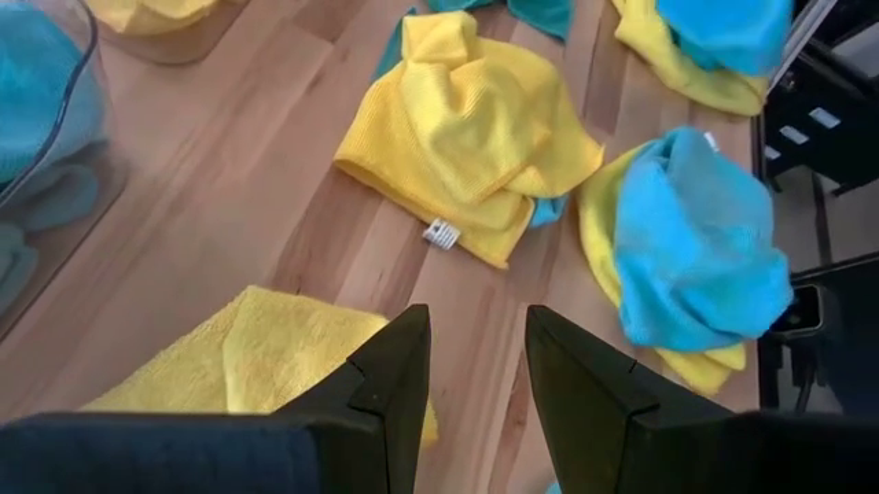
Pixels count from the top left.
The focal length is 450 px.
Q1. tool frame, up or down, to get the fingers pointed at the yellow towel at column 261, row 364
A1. The gripper should go down.

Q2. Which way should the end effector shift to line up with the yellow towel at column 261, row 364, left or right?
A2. Left for the yellow towel at column 261, row 364.

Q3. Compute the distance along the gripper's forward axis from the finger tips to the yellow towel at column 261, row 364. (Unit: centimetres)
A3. 9.7 centimetres ahead.

